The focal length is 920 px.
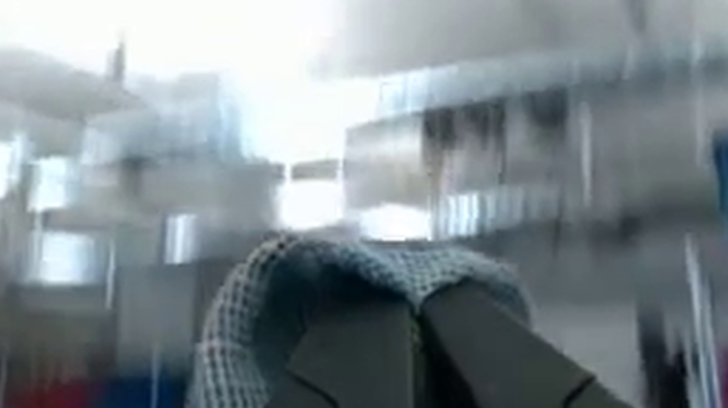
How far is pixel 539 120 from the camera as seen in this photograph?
3.85 metres

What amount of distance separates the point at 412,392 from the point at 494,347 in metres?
0.01

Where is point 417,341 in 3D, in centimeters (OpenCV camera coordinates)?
(0.5, 1.3, 8.7)

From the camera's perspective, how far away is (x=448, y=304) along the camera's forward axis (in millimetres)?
93

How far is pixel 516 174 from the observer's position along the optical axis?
3.90 meters

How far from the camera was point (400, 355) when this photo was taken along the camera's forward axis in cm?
8.1

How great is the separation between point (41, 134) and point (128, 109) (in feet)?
1.16

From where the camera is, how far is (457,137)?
12.912 feet

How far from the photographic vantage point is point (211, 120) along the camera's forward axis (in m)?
3.77

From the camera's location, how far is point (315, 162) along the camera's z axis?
3.87m

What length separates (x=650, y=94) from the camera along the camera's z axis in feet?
12.22

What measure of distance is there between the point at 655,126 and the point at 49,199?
2.42m

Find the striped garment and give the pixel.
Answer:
(279, 296)

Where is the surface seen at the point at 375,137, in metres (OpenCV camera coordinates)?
(0.048, -0.286, 3.896)
